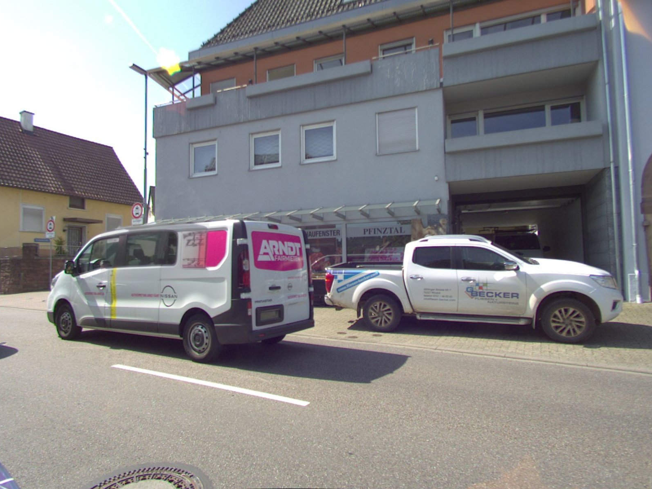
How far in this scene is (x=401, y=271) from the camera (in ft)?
26.5

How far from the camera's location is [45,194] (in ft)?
70.4

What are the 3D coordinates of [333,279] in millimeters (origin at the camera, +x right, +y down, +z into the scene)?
(89, 429, 5111)

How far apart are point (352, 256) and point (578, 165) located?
783cm

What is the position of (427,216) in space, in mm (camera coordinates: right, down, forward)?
(2808, -762, 11636)

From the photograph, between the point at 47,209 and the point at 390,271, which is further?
the point at 47,209

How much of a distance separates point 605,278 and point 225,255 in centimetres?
607

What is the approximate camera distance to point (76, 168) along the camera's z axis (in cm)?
2449

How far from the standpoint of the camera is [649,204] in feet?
32.6

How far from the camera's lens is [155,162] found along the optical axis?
14.7 m

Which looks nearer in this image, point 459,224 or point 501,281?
point 501,281

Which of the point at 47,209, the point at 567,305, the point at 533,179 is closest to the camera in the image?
the point at 567,305

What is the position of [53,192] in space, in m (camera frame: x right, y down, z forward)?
(-15.08, -2.81, 21.45)

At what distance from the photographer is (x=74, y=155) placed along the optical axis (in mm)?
26189

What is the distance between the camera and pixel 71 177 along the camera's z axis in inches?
931

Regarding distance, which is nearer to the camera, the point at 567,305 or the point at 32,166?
the point at 567,305

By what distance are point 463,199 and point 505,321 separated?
6.67 metres

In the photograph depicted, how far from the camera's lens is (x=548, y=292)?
7.09 m

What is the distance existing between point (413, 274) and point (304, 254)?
3718 millimetres

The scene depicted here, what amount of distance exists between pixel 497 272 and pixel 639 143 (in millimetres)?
5637

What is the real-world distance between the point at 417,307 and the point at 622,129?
7.03 meters

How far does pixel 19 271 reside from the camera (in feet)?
58.9

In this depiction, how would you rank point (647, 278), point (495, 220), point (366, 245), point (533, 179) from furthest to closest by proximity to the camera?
point (495, 220) → point (533, 179) → point (647, 278) → point (366, 245)
